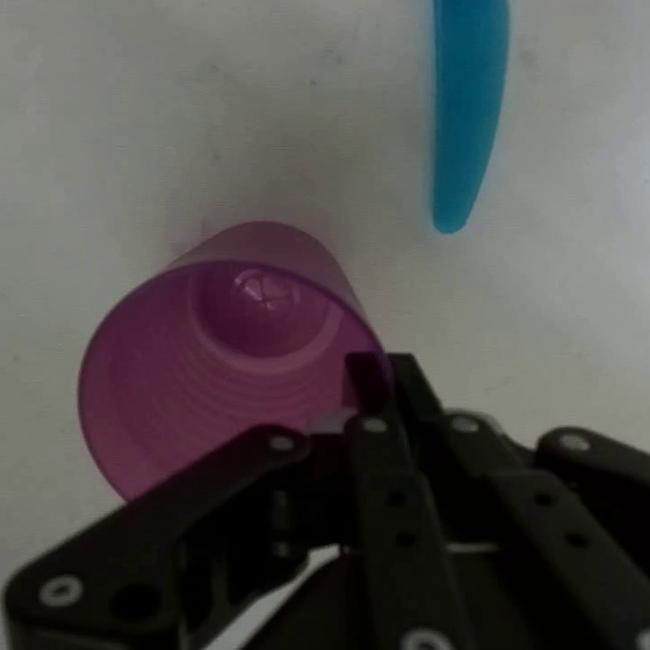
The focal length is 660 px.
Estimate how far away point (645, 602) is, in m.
0.074
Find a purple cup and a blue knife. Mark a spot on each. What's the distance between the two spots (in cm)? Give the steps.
Purple cup: pixel (215, 361), depth ≈ 21.9 cm
Blue knife: pixel (468, 117), depth ≈ 20.6 cm
Gap in the image plane ≈ 11.0 cm
Depth gap = 21.9 - 20.6 = 1.3 cm
Distance = sqrt(gap in the image plane^2 + depth gap^2) = sqrt(11.0^2 + 1.3^2) = 11.1 cm
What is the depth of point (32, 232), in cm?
22.4
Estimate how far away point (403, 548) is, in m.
0.087
